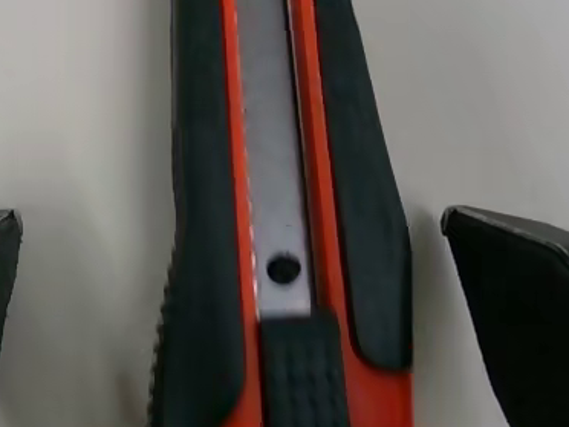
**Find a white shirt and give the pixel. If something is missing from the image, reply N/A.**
N/A

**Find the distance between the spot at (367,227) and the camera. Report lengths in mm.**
Looks like 85 millimeters.

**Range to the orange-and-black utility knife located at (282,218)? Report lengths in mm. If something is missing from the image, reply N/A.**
86 millimeters, roughly.

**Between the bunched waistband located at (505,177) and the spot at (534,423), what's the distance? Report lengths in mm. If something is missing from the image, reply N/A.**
N/A

